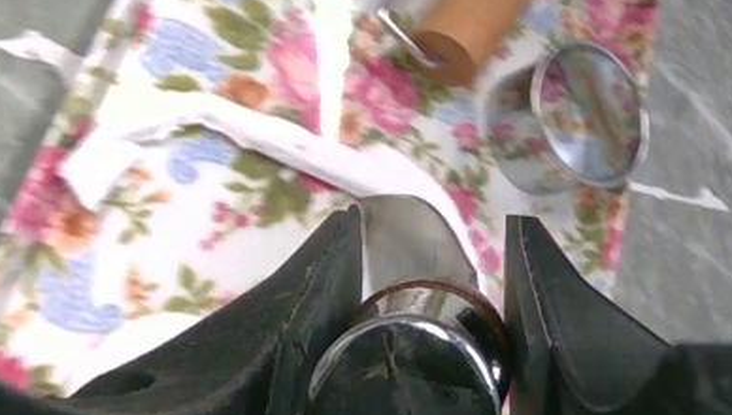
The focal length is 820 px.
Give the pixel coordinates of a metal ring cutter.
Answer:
[587, 114]

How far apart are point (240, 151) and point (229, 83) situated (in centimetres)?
2.4

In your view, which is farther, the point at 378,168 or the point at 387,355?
the point at 378,168

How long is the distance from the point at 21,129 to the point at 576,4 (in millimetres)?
238

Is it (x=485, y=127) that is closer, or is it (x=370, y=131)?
(x=370, y=131)

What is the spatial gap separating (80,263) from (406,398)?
178 mm

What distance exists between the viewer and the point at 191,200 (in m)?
0.273

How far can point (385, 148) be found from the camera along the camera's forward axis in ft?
0.989

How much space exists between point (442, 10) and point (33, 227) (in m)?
0.154

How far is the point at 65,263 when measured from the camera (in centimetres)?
25.5

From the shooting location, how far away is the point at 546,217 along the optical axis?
1.098ft

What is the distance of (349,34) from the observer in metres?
0.308

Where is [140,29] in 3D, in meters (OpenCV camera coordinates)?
(-0.073, -0.059, 0.275)

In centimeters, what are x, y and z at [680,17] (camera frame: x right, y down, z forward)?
(16.5, -9.9, 40.6)

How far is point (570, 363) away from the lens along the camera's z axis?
8.0 centimetres

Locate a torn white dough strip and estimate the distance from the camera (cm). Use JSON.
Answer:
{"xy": [282, 129], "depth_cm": 28.5}

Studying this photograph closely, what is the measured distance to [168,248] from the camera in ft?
0.877

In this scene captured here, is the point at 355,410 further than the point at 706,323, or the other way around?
the point at 706,323

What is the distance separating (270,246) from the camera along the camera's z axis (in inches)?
11.08
